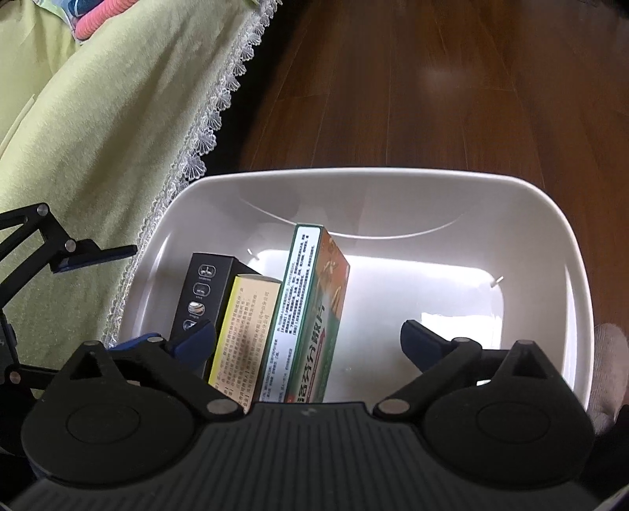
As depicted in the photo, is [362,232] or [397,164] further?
[397,164]

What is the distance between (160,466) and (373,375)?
21.3 cm

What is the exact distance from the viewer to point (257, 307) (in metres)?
0.197

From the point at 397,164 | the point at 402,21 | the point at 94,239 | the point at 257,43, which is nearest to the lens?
the point at 94,239

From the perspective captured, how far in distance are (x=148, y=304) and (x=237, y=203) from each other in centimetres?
10.7

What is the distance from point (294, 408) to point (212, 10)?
2.203 ft

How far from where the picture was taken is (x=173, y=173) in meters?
0.433

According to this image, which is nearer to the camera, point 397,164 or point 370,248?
point 370,248

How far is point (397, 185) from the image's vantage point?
16.6 cm

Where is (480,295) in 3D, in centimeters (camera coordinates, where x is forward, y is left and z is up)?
(21.1, -14.2, -3.5)

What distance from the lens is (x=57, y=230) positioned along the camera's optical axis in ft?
0.408

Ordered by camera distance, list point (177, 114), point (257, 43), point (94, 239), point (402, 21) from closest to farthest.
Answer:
point (94, 239)
point (177, 114)
point (257, 43)
point (402, 21)

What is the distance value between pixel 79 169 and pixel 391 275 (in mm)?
375

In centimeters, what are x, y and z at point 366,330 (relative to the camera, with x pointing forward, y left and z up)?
(23.8, -4.9, -6.6)

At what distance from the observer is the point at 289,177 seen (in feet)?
0.608

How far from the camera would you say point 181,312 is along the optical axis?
0.699 feet

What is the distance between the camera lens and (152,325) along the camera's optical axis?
0.667ft

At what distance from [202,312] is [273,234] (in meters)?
0.093

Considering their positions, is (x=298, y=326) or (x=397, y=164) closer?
(x=298, y=326)

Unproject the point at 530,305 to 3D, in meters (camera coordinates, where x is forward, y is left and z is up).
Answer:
(0.154, -0.150, -0.036)

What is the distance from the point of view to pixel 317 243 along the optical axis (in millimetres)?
183

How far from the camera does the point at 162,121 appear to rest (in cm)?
39.3

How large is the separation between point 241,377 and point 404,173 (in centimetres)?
16.4
